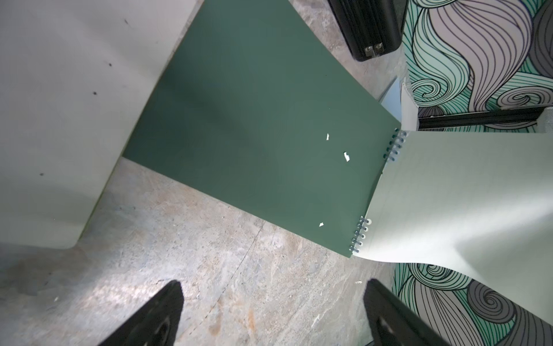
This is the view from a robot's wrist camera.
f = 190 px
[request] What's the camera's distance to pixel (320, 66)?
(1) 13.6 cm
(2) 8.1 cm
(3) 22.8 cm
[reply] 3
